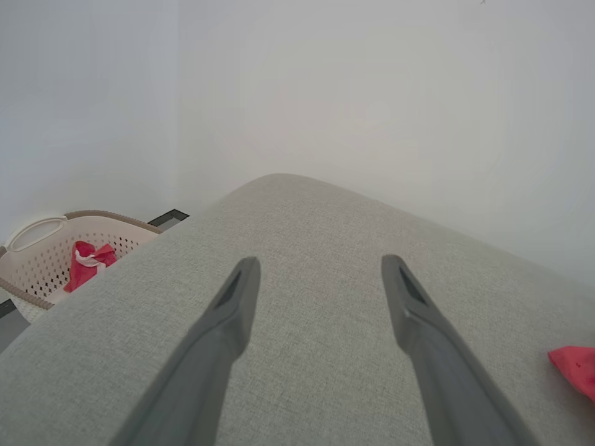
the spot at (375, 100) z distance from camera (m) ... 0.550
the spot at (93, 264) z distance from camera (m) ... 0.636
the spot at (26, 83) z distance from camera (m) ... 0.453
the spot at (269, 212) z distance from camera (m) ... 0.396
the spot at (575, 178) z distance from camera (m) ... 0.477
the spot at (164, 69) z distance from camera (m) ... 0.655
